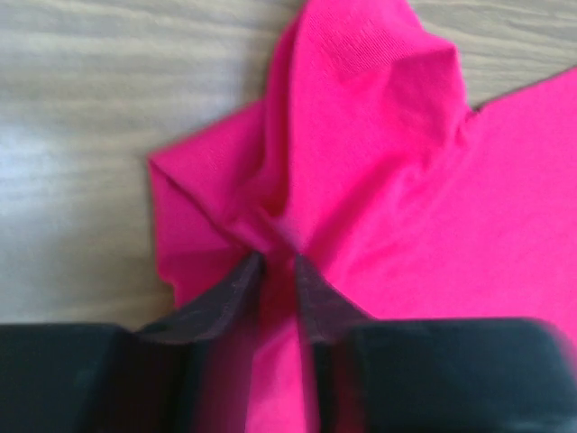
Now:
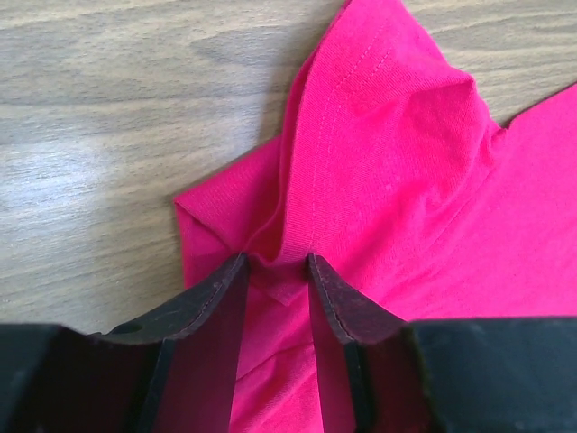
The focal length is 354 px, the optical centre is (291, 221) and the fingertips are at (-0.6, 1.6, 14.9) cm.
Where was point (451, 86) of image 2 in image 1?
[434, 54]
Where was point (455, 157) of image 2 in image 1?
[436, 130]
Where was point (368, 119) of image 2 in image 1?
[352, 87]
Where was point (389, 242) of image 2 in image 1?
[367, 213]
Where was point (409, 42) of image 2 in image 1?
[393, 8]
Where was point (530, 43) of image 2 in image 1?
[503, 35]
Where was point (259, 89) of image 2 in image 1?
[236, 46]
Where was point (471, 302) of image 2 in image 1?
[431, 282]
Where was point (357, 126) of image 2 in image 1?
[341, 95]
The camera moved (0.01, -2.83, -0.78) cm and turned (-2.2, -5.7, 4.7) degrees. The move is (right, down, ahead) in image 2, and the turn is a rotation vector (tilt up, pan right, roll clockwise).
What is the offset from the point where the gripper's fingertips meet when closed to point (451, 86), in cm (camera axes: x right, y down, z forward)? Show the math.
Same point in image 1: (434, 54)
Lens distortion: small
Corrected for the turn = (434, 54) rotated by (2.2, 5.7, -4.7) degrees = (464, 15)
Disparity in y = 15 - 86 = -71 px
Pixels from centre = 15 - 221 = -206 px
Depth = (focal length * move down - pixels from centre * move ahead) / disparity = (354 * (-2.83) - (-206) * (-0.78)) / (-71) = (-1001.82 - 160.68) / (-71) = -1162.5 / (-71) = 16.4 cm
Right of the camera ~ 7.5 cm
Down from the camera ~ -6.3 cm
From the fingertips = (right, down, depth) - fingertips = (7.5, -6.3, 16.4) - (-0.6, 1.6, 14.9) = (8.1, -7.9, 1.5) cm
Between the fingers? no
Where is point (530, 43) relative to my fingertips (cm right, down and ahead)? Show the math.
Same point in image 1: (503, 35)
Lens distortion: small
Corrected for the turn = (503, 35) rotated by (2.2, 5.7, -4.7) degrees = (541, -16)
Disparity in y = -16 - 43 = -59 px
Pixels from centre = -16 - 221 = -237 px
Depth = (focal length * move down - pixels from centre * move ahead) / disparity = (354 * (-2.83) - (-237) * (-0.78)) / (-59) = (-1001.82 - 184.86) / (-59) = -1186.68 / (-59) = 20.1 cm
Right of the camera ~ 13.8 cm
Down from the camera ~ -10.3 cm
From the fingertips = (right, down, depth) - fingertips = (13.8, -10.3, 20.1) - (-0.6, 1.6, 14.9) = (14.4, -11.9, 5.2) cm
Between the fingers? no
